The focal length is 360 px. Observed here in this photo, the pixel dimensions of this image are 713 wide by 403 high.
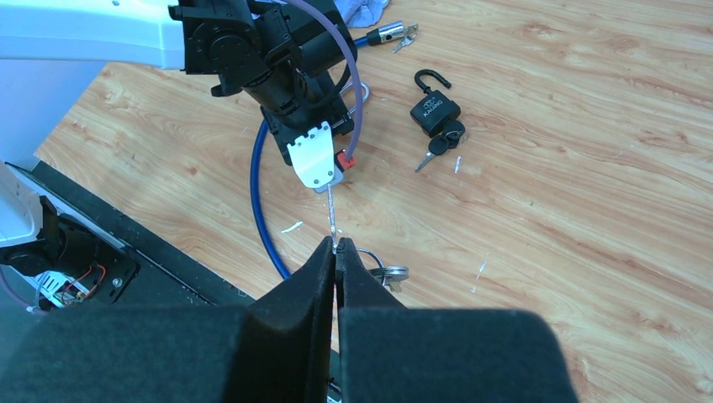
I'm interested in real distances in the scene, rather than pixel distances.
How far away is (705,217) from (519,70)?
29.2cm

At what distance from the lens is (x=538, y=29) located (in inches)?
21.63

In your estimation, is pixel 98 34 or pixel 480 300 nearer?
pixel 98 34

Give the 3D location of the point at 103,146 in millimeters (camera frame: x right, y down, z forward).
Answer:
(-456, -97, 654)

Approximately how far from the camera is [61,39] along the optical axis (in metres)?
0.26

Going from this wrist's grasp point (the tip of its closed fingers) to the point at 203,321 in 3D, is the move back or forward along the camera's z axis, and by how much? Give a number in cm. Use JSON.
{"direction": "back", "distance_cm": 11.6}

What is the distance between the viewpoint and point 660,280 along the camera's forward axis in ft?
1.33

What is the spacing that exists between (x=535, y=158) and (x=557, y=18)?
24.3cm

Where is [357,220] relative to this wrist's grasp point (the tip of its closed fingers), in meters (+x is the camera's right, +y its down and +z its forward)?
(0.012, 0.010, 0.355)

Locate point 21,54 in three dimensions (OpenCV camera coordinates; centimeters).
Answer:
(-23.9, -10.5, 25.8)

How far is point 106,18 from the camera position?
10.25 inches

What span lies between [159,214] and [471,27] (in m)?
0.58

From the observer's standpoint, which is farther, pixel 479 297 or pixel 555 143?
pixel 555 143

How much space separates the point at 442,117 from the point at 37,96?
748 millimetres

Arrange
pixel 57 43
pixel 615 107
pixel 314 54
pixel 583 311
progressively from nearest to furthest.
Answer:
pixel 57 43
pixel 314 54
pixel 583 311
pixel 615 107

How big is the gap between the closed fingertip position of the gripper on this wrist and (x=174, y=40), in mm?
244

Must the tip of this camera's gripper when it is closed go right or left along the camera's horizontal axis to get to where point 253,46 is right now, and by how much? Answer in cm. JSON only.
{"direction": "left", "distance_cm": 8.2}

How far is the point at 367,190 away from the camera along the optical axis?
517 mm

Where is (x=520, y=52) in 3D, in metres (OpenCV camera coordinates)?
(0.254, -0.223, 0.542)

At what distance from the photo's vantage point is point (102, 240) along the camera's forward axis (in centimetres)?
56.4

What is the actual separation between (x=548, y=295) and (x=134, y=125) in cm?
71.7

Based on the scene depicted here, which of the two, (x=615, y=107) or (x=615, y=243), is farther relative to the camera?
(x=615, y=107)

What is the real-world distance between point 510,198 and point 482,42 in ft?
0.86

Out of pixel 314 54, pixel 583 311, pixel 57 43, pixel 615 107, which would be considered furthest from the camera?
pixel 615 107

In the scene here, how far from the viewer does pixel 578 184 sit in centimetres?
45.9

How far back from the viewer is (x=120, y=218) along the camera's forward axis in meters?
0.60

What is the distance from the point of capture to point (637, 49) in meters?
0.51
